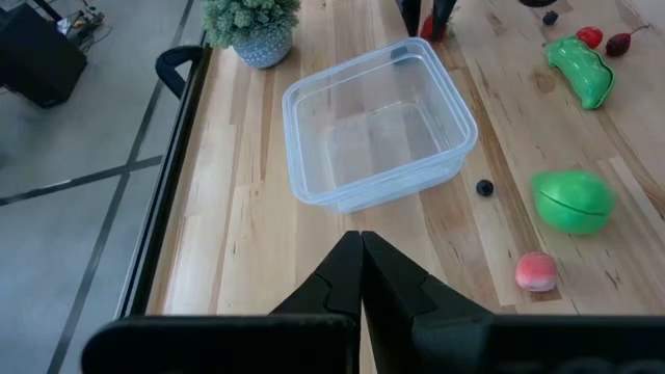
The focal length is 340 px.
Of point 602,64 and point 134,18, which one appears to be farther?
point 134,18

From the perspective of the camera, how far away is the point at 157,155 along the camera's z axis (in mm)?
2126

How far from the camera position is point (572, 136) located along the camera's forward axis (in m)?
0.309

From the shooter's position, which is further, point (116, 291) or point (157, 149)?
point (157, 149)

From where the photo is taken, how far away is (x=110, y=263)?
1.764 meters

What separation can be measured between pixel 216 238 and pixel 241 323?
14.85 inches

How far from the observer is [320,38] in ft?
1.741

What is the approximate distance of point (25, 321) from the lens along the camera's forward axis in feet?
5.766

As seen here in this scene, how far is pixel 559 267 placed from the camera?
25.8cm

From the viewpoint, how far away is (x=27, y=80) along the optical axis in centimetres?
281.1

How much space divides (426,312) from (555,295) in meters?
0.249

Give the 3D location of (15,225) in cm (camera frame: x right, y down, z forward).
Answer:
(-217.8, 24.4, 226.7)

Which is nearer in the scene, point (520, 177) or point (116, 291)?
point (520, 177)

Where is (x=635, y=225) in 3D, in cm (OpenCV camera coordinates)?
(23.0, 2.8, 25.5)

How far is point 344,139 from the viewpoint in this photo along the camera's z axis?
0.400 metres

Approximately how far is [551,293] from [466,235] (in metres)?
0.075

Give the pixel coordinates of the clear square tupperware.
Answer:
[379, 124]

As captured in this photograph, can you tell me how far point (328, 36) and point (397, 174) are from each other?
0.335 meters
